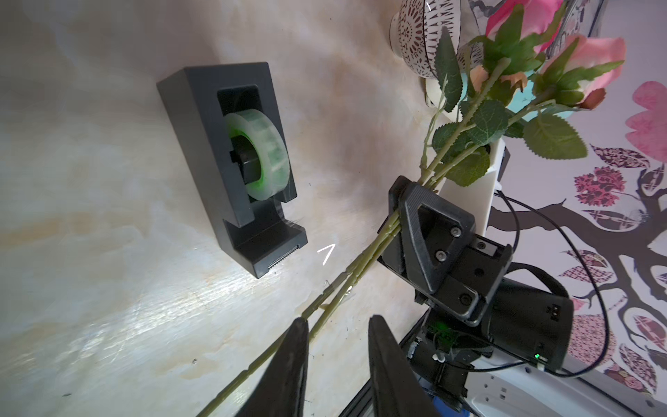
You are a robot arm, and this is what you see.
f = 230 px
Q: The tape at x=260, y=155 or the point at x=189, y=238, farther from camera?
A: point at x=189, y=238
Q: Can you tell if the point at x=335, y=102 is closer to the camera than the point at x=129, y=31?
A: no
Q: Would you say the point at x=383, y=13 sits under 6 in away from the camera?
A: no
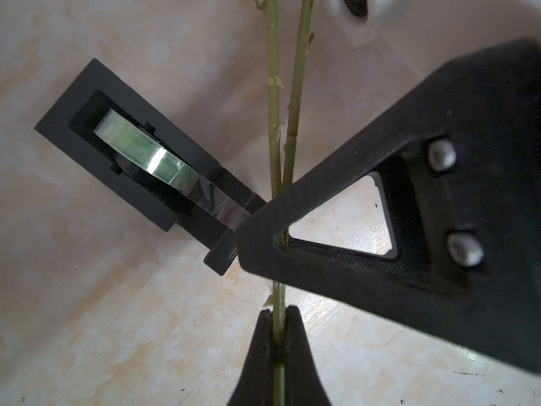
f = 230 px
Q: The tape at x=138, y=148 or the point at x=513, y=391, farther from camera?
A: point at x=513, y=391
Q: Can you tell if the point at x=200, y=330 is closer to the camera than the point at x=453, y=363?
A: yes
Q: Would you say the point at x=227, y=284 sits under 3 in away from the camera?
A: no
